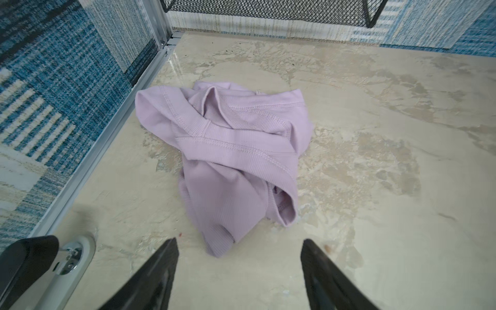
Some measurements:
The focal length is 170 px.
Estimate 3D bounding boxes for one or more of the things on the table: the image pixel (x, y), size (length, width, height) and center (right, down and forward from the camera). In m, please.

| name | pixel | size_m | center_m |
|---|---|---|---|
| pink cloth garment | [241, 148] | [0.223, 0.192, 0.062] | [-0.016, -0.025, 0.223] |

